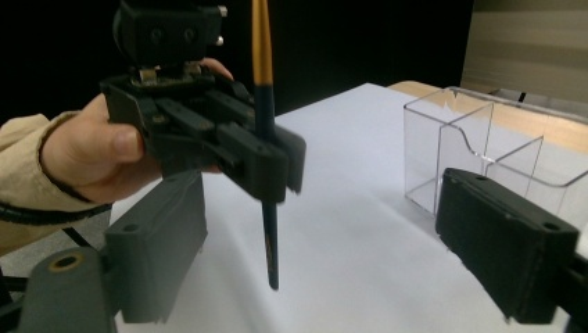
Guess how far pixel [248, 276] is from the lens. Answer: 265 millimetres
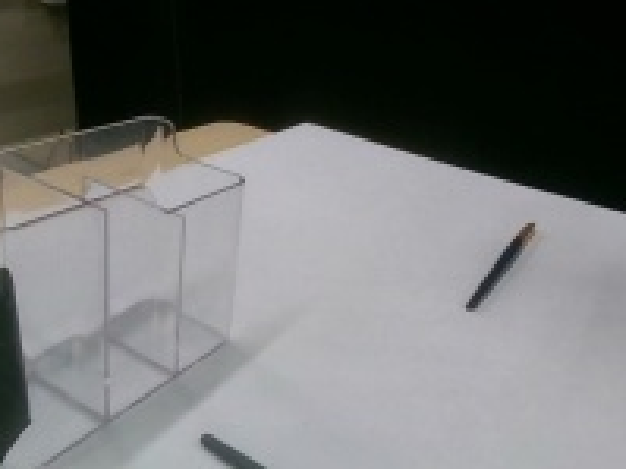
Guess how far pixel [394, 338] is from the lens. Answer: 359 millimetres
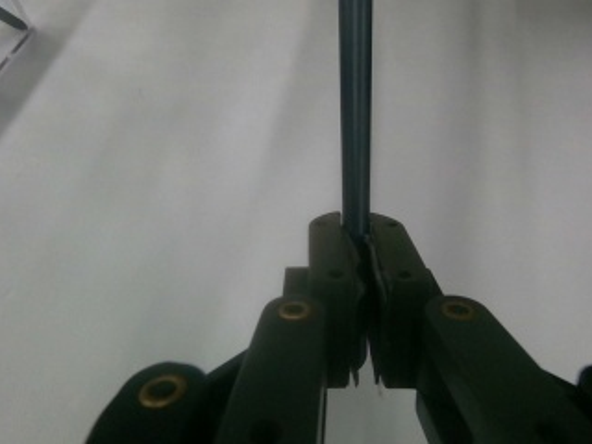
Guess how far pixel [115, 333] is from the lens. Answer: 151 millimetres
